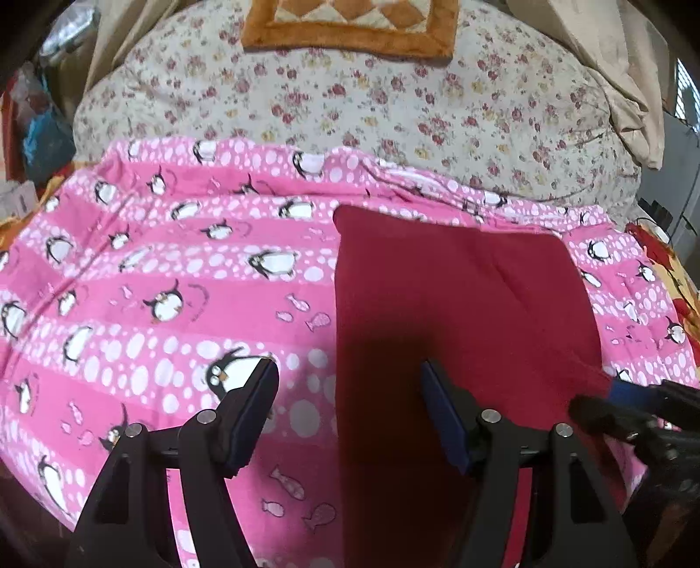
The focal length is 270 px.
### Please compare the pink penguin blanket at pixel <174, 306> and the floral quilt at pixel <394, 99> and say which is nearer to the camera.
The pink penguin blanket

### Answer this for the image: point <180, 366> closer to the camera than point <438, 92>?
Yes

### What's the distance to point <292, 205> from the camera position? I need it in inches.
15.0 in

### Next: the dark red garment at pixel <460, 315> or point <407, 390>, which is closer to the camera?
Point <407, 390>

